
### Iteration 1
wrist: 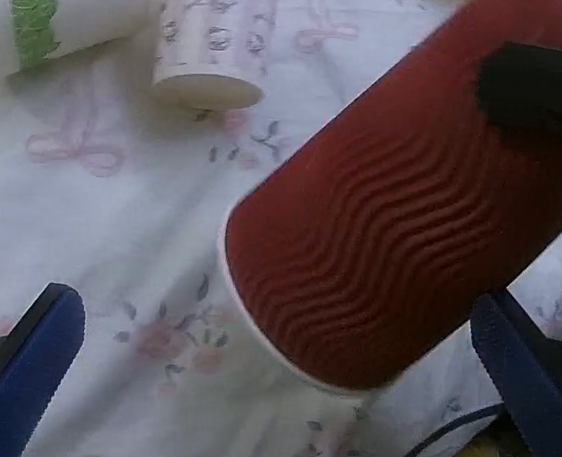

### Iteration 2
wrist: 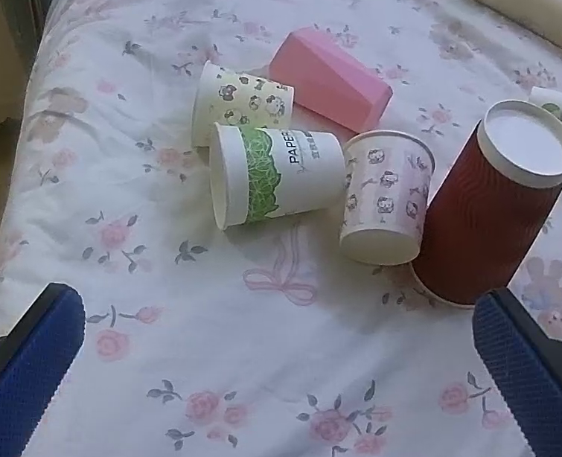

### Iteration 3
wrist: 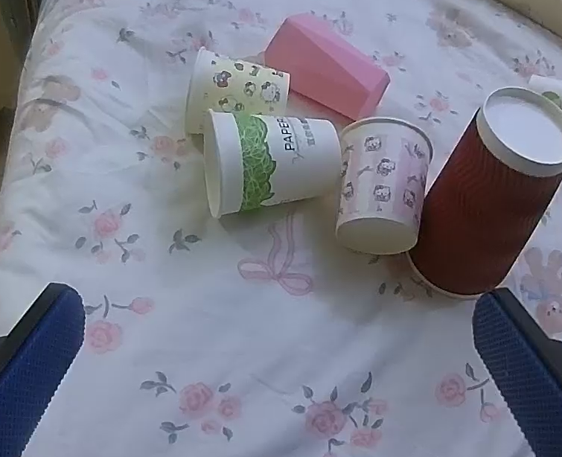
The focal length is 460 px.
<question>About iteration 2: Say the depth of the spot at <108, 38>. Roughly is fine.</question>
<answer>414mm</answer>
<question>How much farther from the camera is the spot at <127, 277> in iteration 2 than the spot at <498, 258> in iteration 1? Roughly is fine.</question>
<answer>177mm</answer>
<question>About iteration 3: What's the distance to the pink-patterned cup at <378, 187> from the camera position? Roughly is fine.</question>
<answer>273mm</answer>
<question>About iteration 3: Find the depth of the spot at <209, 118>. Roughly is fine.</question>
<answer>280mm</answer>
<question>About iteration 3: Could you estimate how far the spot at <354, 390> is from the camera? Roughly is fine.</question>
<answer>251mm</answer>
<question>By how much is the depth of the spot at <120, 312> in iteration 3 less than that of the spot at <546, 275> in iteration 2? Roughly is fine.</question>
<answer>55mm</answer>
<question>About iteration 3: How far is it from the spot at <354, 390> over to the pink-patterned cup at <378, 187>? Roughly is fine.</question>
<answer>121mm</answer>
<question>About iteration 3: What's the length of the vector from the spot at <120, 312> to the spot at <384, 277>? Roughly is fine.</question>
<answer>169mm</answer>
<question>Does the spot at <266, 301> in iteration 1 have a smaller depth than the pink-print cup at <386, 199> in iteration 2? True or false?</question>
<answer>true</answer>
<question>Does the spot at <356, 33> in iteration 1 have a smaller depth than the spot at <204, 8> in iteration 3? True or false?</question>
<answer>true</answer>
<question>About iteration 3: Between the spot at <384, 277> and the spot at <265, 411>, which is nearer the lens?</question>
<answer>the spot at <265, 411></answer>
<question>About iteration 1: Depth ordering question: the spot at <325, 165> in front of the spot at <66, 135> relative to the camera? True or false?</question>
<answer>true</answer>
